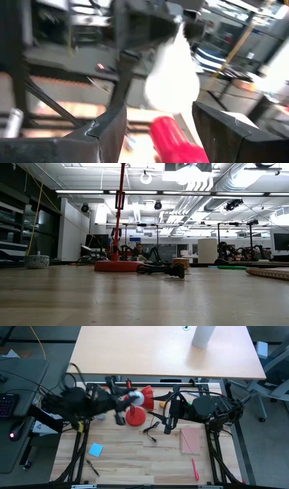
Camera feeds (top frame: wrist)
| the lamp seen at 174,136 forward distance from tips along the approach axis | 95mm. |
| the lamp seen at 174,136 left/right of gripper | Right. |
